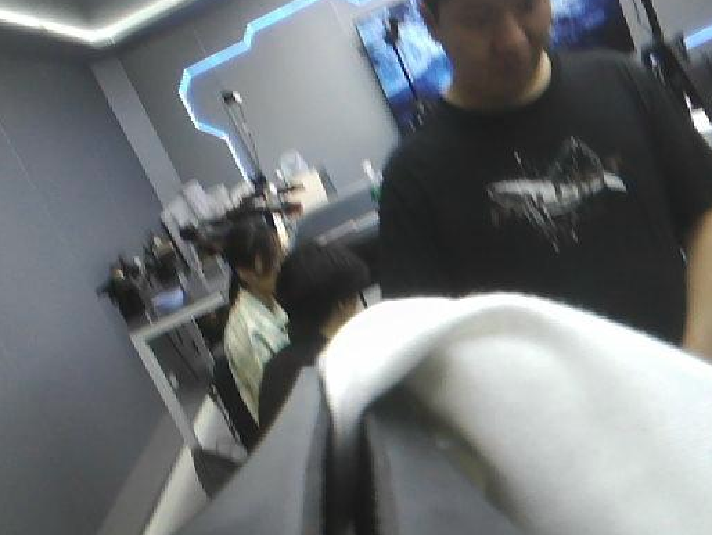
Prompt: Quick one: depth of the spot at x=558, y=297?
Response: The camera is 35.0 inches from the spot at x=558, y=297.

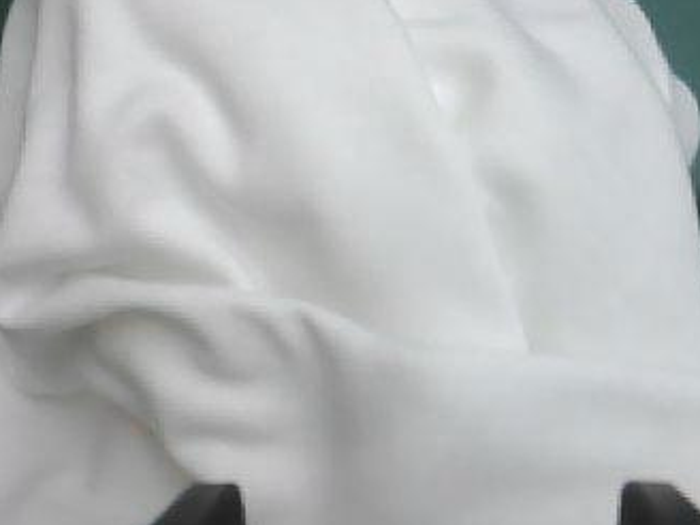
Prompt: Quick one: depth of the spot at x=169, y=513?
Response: The camera is 4.3 inches from the spot at x=169, y=513.

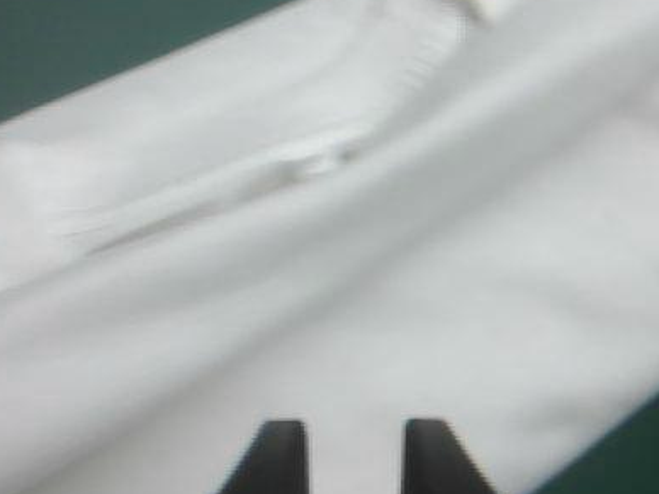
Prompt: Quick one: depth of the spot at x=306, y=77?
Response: The camera is 9.5 inches from the spot at x=306, y=77.

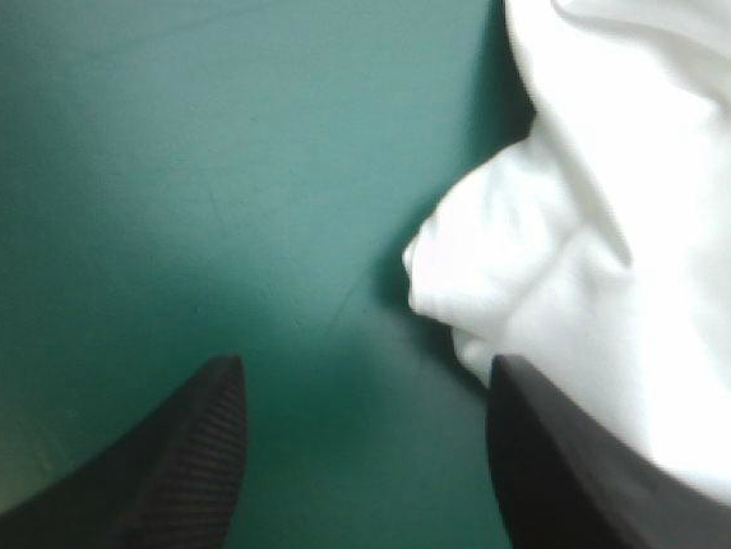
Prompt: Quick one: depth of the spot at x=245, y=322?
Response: The camera is 7.2 inches from the spot at x=245, y=322.

